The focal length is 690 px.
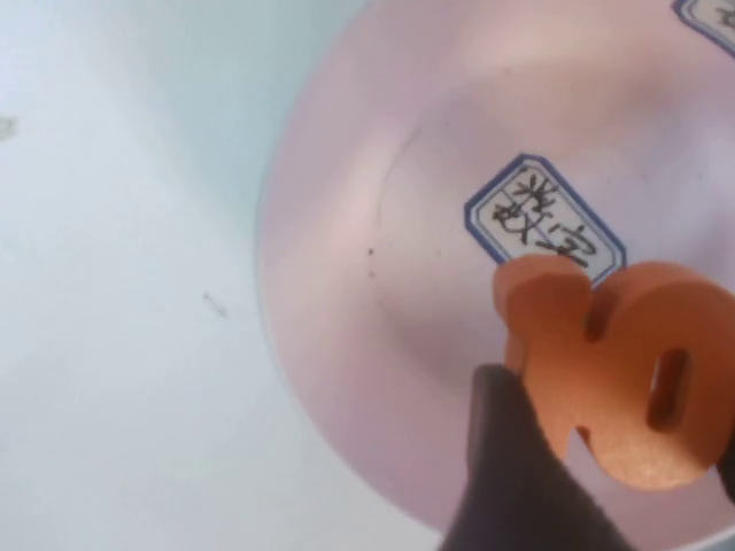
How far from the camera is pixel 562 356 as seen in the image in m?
0.113

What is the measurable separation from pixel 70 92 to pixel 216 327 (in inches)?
3.09

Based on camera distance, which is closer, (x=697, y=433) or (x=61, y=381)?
(x=697, y=433)

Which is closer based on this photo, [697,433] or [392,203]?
[697,433]

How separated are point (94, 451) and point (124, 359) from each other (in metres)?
0.031

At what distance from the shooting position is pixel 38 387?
0.211 m

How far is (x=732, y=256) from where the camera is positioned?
16.8 cm

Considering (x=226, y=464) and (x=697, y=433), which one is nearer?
(x=697, y=433)

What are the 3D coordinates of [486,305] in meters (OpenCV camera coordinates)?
(0.033, 0.006, 0.180)

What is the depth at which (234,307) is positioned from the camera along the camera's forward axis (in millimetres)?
198

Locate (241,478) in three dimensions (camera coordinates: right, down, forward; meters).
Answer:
(-0.034, 0.057, 0.204)

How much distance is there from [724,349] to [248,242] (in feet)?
0.409

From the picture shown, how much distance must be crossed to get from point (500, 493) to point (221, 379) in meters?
0.136

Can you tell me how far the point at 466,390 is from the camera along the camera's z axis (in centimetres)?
18.1

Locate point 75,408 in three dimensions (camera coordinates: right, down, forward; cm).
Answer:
(-8.5, 3.8, 21.0)

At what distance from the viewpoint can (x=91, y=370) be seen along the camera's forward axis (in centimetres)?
20.8

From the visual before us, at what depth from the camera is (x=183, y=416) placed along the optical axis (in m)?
0.205

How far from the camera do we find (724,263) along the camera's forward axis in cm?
16.8

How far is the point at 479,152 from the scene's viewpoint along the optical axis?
0.576 feet
